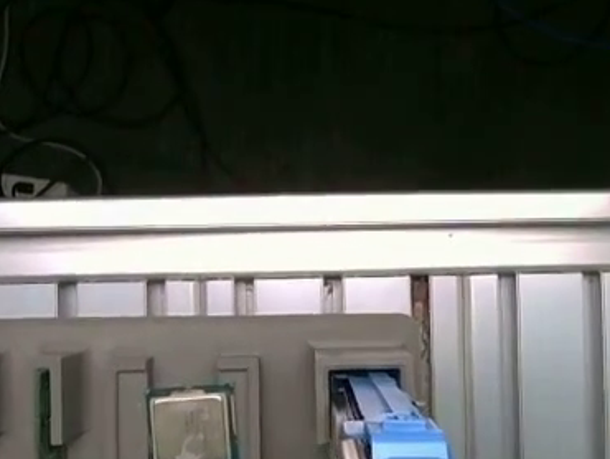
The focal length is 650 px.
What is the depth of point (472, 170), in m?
1.144
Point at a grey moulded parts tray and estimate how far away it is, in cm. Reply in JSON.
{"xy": [144, 340], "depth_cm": 28.4}
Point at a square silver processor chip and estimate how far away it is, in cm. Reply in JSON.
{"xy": [188, 431], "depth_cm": 27.2}
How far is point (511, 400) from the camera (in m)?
0.298
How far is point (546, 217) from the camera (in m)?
0.300
